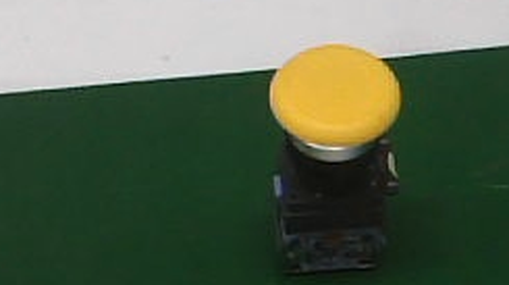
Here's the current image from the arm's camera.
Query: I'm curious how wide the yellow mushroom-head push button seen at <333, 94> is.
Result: 0.033 m.
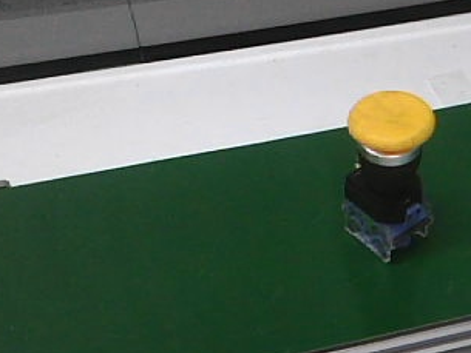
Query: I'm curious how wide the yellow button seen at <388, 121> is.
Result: 0.037 m.
